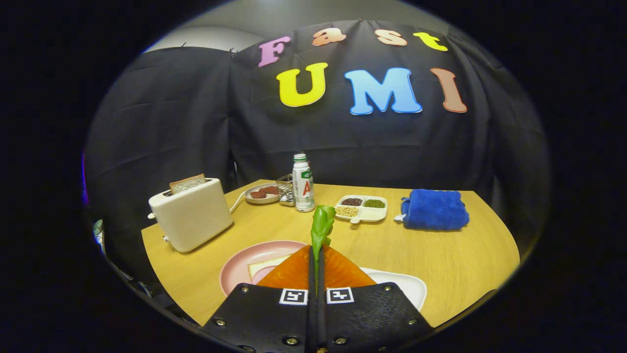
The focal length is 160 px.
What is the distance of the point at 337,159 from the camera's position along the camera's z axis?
75.0 cm

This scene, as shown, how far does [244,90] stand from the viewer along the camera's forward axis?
80.9cm

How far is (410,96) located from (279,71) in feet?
2.450

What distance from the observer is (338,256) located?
115 millimetres

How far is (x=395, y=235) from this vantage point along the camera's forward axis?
317mm

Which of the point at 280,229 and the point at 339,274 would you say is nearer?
the point at 339,274

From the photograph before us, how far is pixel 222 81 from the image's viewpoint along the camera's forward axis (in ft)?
2.483

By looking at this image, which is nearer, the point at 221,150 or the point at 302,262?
the point at 302,262

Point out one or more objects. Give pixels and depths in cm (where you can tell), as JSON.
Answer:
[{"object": "wooden bench", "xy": [441, 255]}, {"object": "toaster", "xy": [191, 218], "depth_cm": 27.5}, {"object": "pink plate", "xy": [239, 269], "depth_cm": 21.7}]

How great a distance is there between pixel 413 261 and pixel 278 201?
514 mm

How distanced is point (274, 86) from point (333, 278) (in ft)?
3.297

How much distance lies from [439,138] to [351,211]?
1.861 ft

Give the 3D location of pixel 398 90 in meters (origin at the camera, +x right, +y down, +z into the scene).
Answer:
(0.368, -0.460, 0.541)

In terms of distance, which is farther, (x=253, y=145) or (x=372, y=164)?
(x=253, y=145)

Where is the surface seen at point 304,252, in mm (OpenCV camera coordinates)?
(-12, 73, 121)

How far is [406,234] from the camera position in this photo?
12.23 inches

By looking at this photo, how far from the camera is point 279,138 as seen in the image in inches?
32.65

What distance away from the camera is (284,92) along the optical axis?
744 mm
